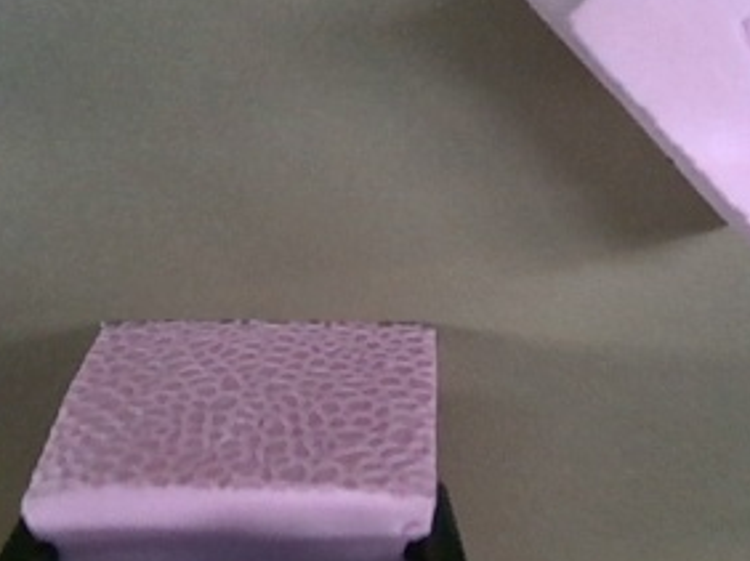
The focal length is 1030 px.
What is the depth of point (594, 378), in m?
0.186
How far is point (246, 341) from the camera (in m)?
0.179
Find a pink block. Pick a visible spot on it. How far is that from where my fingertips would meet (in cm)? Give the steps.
Where the fingertips would meet: pixel (241, 527), depth ≈ 16.4 cm
Pink block: pixel (235, 482), depth ≈ 13.6 cm
Ahead = object depth - fingertip depth = 13.6 - 16.4 = -2.8 cm
Right of the fingertips ≈ 0.1 cm
Down from the fingertips ≈ -1.6 cm
Straight-line distance = √(ahead² + right² + down²) = √((-2.8)² + 0.1² + (-1.6)²) = 3.2 cm
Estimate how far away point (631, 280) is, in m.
0.181
